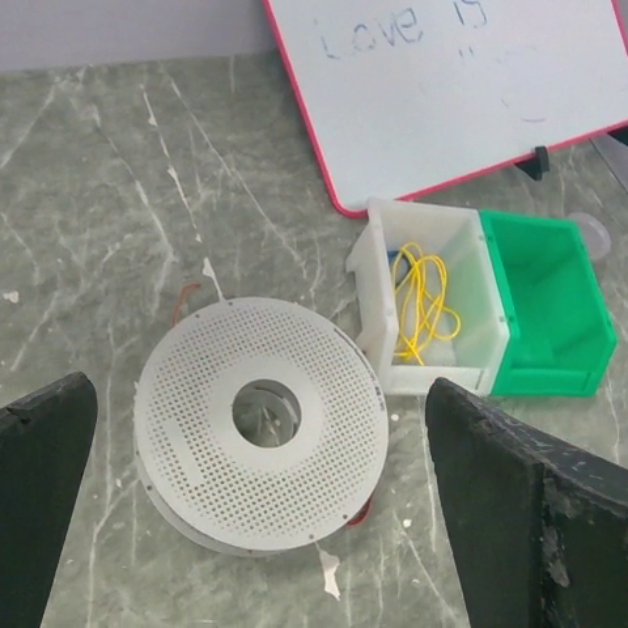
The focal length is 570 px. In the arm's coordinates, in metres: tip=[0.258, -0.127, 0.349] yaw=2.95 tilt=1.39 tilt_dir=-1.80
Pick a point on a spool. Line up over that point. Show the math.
Spool: pixel (262, 420)
Going straight down, the gripper lands at: (165, 542)
Offset right in the image ≈ 0.073 m
Offset up in the image ≈ 0.105 m
Image right, in the arm's axes = (cos(yaw), sin(yaw)) = (cos(2.95), sin(2.95)) = (-0.982, 0.190)
Image up, in the arm's axes = (-sin(yaw), cos(yaw)) = (-0.190, -0.982)
Move = offset right × image right + offset up × image up = 0.073 × (-0.982, 0.190) + 0.105 × (-0.190, -0.982) = (-0.092, -0.089) m
Target = tip + move = (0.258, -0.127) + (-0.092, -0.089) = (0.166, -0.216) m
Length of the move = √((-0.092)² + (-0.089)²) = 0.128 m
Lined up before moving (within 0.02 m)? 0.128 ≥ 0.02, so no
